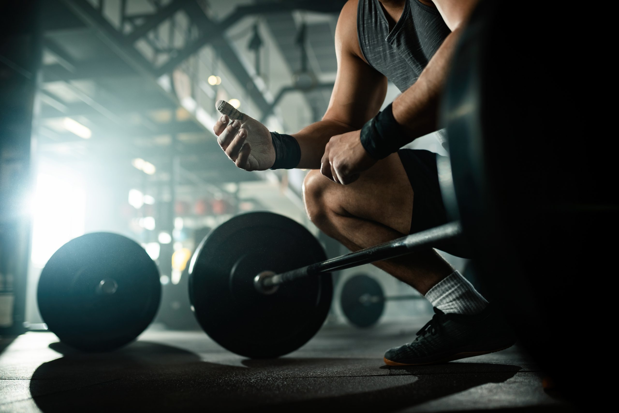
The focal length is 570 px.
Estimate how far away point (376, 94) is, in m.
1.610
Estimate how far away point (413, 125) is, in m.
1.062
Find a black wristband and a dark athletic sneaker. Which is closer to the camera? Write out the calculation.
Black wristband: pixel (382, 135), depth ~ 107.2 cm
Dark athletic sneaker: pixel (453, 339), depth ~ 130.3 cm
Compare the depths: 107.2 < 130.3
Answer: black wristband
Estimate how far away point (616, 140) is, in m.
0.904
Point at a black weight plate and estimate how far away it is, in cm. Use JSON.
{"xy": [239, 292], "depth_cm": 159.0}
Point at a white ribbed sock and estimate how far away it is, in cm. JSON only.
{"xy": [456, 296], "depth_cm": 133.8}
